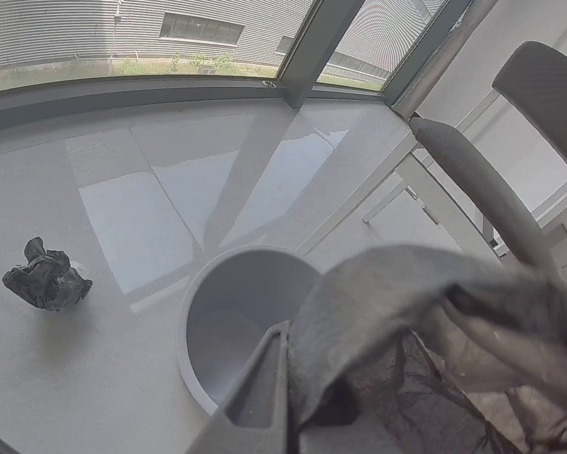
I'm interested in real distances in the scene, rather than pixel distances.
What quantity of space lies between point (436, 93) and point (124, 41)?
232.2 centimetres

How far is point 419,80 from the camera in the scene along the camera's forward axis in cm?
176.4

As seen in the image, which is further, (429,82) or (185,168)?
(429,82)

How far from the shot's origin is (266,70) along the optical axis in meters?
0.999

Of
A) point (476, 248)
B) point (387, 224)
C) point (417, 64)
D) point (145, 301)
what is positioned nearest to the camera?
point (476, 248)

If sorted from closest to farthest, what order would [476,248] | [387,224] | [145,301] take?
1. [476,248]
2. [145,301]
3. [387,224]

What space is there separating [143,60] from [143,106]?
147 mm

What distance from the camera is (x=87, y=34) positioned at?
44.5 cm

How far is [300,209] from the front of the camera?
75.4cm

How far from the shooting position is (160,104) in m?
0.728

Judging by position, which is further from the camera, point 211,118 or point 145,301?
point 211,118

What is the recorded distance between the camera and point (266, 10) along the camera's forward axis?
71.9 cm

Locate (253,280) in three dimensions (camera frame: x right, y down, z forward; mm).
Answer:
(-43, 78, 370)

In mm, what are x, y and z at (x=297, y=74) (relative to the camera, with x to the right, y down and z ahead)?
(59, -660, 990)

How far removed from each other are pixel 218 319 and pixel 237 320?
0.035 metres

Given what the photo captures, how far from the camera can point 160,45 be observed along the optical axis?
2.018 feet

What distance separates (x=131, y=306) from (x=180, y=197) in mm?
276

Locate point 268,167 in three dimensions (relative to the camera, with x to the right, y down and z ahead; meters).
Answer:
(-0.046, -0.186, 0.793)

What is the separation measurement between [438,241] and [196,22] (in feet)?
4.217

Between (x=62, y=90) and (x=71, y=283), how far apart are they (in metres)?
0.566

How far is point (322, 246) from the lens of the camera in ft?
2.346

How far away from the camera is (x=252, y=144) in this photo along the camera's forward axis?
0.822m

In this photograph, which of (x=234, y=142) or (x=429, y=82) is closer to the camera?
(x=234, y=142)
